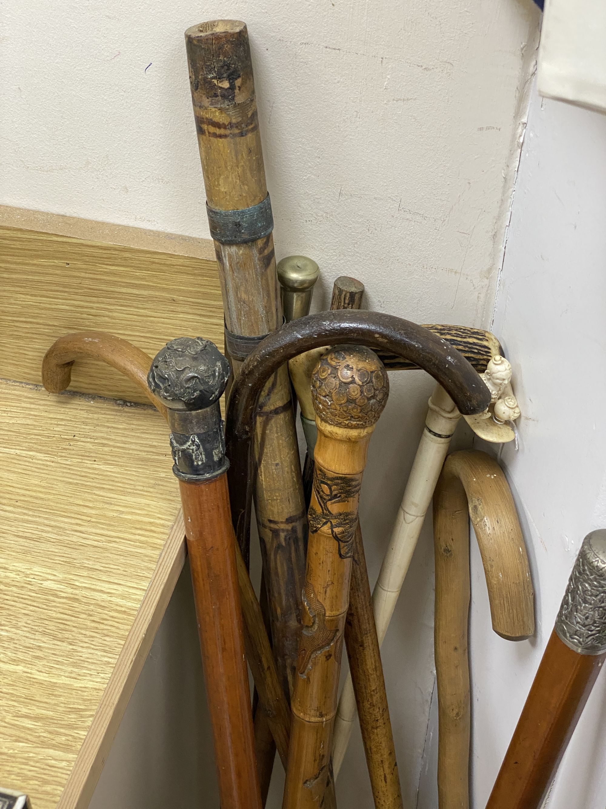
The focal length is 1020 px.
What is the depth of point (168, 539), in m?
0.55
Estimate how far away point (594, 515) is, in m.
0.48
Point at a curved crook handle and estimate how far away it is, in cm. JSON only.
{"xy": [332, 336], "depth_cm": 49.9}
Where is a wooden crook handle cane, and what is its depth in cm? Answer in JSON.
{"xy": [249, 600], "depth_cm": 58.7}
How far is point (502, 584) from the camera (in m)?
0.56
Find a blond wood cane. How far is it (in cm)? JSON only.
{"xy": [253, 301], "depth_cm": 54.0}
